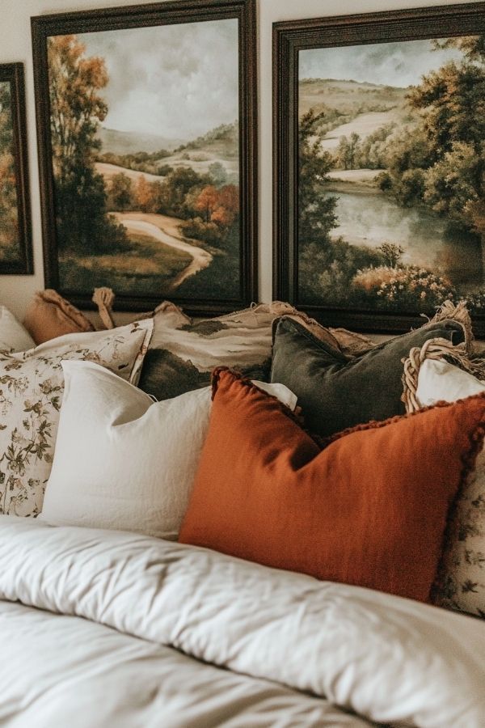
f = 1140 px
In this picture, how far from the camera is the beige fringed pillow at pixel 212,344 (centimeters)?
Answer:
250.0 centimeters.
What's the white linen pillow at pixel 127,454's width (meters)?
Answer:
0.505 meters.
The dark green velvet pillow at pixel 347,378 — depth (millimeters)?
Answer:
2248 millimeters.
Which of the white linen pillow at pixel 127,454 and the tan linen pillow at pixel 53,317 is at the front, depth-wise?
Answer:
The white linen pillow.
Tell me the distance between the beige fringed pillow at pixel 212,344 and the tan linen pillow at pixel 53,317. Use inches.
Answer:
19.2 inches.
